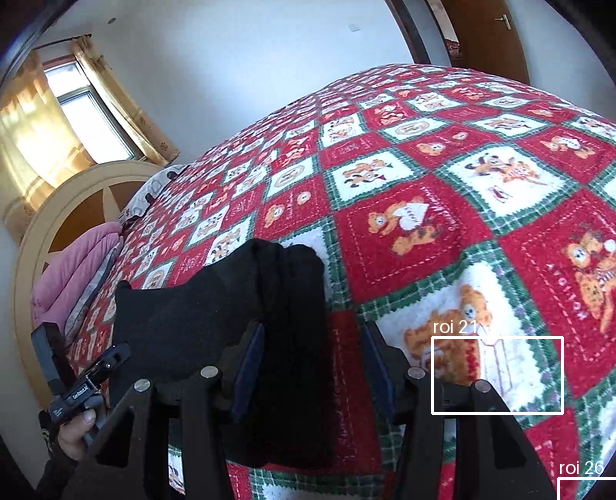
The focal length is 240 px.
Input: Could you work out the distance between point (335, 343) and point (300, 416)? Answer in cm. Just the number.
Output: 4.6
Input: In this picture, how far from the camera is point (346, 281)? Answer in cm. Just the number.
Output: 15.0
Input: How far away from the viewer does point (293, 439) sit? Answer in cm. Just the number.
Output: 9.7
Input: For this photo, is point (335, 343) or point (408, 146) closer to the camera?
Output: point (335, 343)
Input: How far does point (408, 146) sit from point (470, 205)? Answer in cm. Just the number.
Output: 14.0
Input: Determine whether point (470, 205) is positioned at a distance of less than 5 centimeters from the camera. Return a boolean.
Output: false
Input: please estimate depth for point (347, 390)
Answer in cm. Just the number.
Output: 10.9
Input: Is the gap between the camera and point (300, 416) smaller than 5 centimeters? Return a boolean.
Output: false
